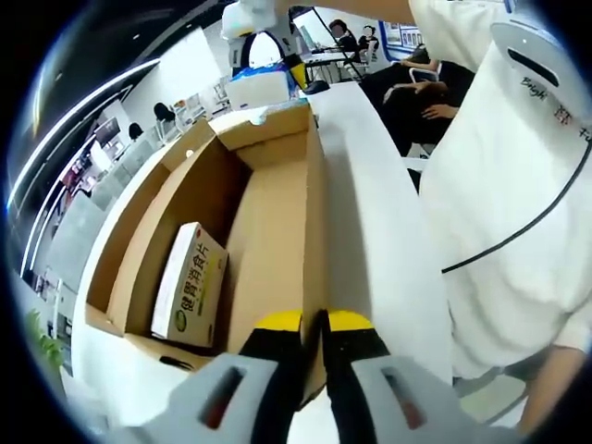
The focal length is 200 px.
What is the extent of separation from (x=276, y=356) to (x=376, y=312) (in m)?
0.120

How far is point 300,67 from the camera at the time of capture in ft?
0.757

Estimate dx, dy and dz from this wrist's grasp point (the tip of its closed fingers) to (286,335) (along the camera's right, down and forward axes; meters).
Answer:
(-0.008, -0.001, -0.047)

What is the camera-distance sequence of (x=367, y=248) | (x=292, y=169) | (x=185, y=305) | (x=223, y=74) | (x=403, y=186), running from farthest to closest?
(x=223, y=74)
(x=292, y=169)
(x=403, y=186)
(x=367, y=248)
(x=185, y=305)

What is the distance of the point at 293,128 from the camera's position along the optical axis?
25.4 centimetres

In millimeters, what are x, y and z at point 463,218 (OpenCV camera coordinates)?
(167, -7, 163)

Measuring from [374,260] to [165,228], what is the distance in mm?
218

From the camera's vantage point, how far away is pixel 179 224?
18.3 cm

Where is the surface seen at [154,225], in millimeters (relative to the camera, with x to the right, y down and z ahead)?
(-163, 0, 158)

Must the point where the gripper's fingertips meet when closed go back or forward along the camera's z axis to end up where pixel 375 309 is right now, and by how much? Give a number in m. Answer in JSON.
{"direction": "forward", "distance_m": 0.032}

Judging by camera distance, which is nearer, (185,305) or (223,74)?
(185,305)

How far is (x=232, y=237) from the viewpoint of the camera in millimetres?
243

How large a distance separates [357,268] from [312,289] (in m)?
0.090

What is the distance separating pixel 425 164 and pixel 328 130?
8.65 inches

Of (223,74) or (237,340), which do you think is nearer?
(237,340)

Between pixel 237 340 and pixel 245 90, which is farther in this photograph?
pixel 245 90

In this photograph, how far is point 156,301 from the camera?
0.425ft

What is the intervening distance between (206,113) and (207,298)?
16.708 feet

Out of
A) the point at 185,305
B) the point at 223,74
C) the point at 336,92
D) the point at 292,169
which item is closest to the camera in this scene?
the point at 185,305

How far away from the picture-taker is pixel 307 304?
9.4 centimetres

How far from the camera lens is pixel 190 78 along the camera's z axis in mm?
3105

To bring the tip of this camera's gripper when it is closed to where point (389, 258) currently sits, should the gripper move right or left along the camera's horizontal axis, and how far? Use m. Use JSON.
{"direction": "right", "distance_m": 0.082}

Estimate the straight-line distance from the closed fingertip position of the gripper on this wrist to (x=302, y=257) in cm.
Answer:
7.9

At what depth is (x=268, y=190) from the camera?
280 millimetres

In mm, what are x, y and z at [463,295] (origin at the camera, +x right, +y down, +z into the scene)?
(151, 69, 137)

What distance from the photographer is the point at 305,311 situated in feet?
0.294

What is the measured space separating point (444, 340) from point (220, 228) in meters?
0.293
